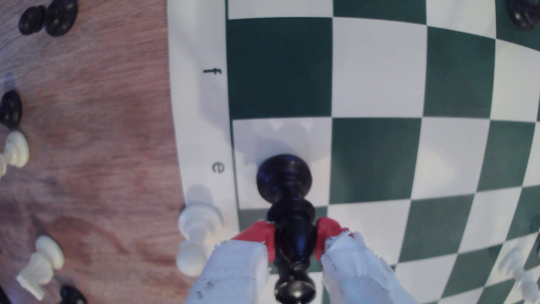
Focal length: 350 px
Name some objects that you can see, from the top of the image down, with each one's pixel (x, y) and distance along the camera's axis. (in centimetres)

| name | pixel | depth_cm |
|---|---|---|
| green and white chessboard | [416, 125] | 13.0 |
| white chess piece | [16, 153] | 11.6 |
| white chess piece | [201, 224] | 13.2 |
| white chess piece | [48, 257] | 13.9 |
| white chess piece | [512, 265] | 16.0 |

